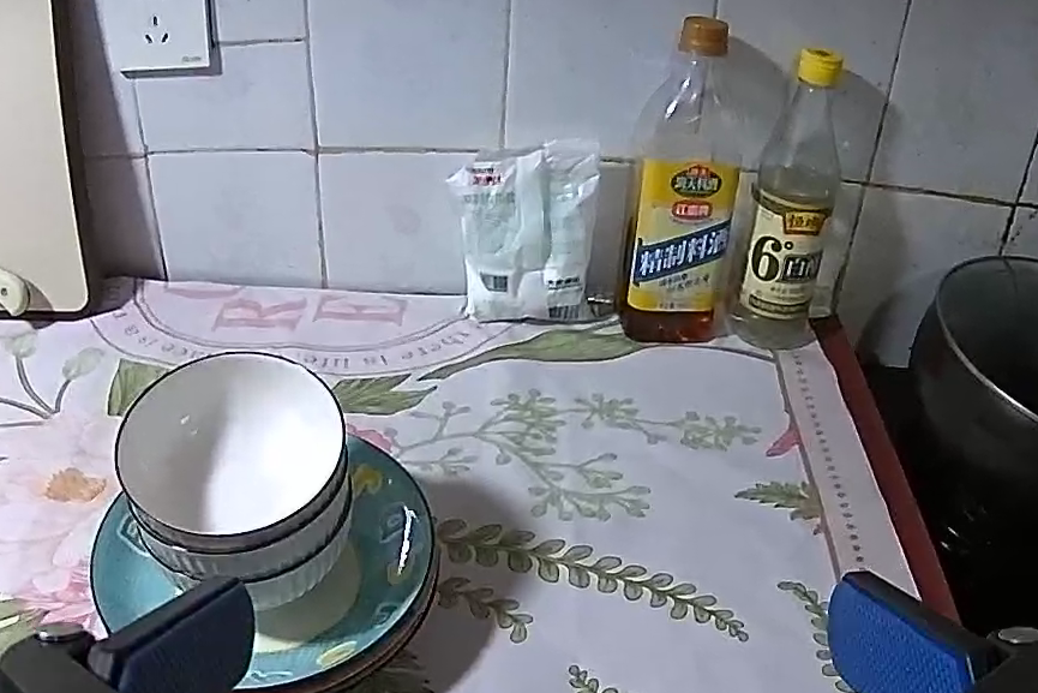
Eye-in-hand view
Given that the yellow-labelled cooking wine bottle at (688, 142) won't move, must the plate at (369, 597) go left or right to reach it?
right
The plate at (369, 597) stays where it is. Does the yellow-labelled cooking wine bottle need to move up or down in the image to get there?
down
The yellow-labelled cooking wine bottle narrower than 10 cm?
yep
